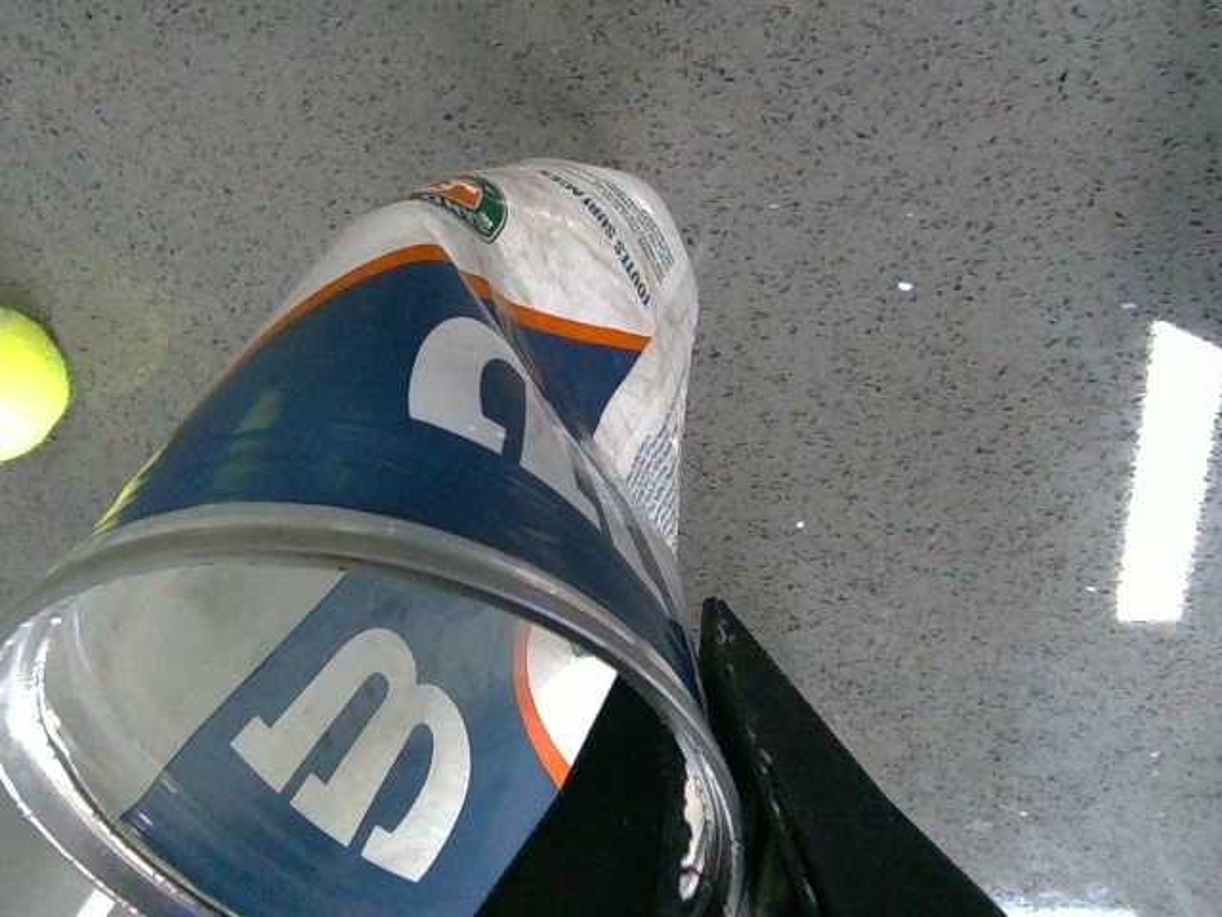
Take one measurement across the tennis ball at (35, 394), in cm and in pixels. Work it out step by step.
Real span ≈ 5.1 cm
Edge pixels: (35, 323), (35, 446)
Apparent span = 446 − 323 = 123 px
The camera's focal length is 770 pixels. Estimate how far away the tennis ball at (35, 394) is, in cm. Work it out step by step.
Distance from the camera = focal length × real span / apparent span = 770 × 5.1 / 123 = 31.9 cm
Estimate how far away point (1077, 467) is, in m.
0.29
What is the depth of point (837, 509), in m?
0.31
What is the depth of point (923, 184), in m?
0.25
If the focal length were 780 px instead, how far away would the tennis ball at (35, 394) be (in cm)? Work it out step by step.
Distance from the camera = focal length × real span / apparent span = 780 × 5.1 / 123 = 32.3 cm
